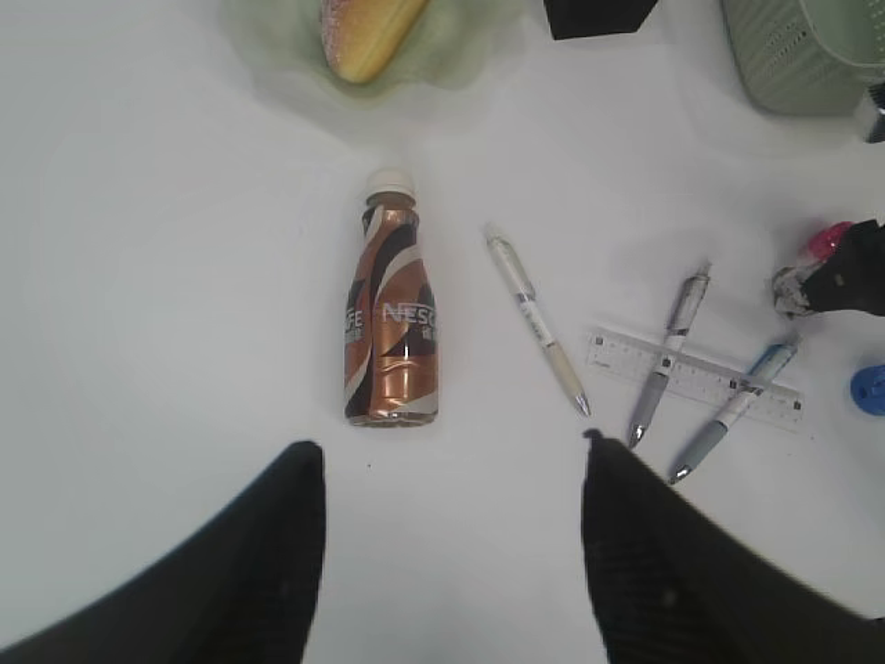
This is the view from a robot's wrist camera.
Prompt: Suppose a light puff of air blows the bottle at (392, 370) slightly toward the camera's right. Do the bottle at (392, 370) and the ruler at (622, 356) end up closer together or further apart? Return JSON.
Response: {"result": "closer together"}

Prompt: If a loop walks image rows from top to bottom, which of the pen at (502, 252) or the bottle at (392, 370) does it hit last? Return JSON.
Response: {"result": "the bottle"}

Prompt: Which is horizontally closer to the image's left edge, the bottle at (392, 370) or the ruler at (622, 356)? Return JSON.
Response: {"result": "the bottle"}

